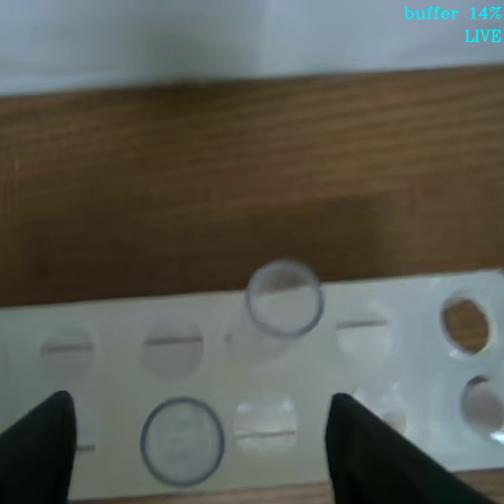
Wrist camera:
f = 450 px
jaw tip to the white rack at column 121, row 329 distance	1.9in
